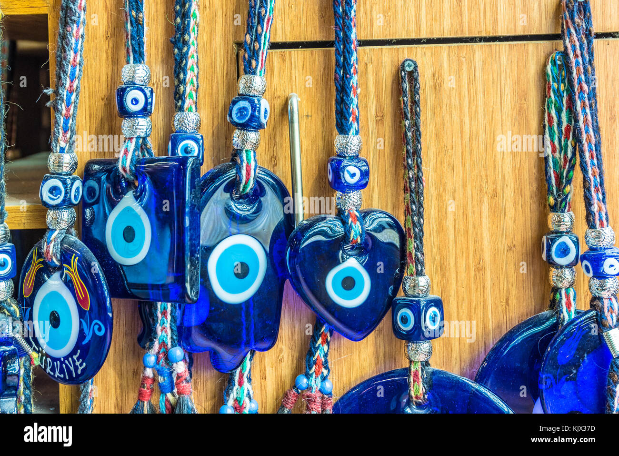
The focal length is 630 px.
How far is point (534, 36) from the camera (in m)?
0.282
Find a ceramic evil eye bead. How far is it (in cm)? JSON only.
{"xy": [417, 318], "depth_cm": 26.7}
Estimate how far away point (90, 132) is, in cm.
28.9
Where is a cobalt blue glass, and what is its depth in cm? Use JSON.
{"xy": [237, 267], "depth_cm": 27.0}
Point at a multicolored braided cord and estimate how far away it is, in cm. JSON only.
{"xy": [559, 160], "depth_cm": 28.0}
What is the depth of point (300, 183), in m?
0.278
